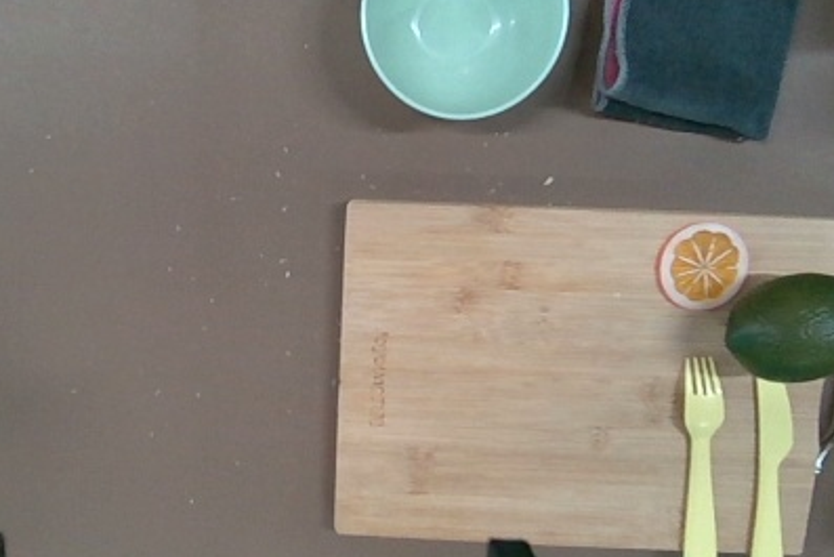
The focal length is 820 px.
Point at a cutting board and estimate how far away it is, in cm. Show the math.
Location: (553, 385)
Opposite edges: (585, 545), (601, 211)
Apparent span = √((601 - 585)² + (545 - 211)²) = 334 px
Physical span ≈ 23.6 cm
Depth = focal length · physical span / apparent span = 820 · 23.6 / 334 = 57.9 cm
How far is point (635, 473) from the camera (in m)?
0.56
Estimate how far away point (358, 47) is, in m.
0.53
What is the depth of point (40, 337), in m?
0.58
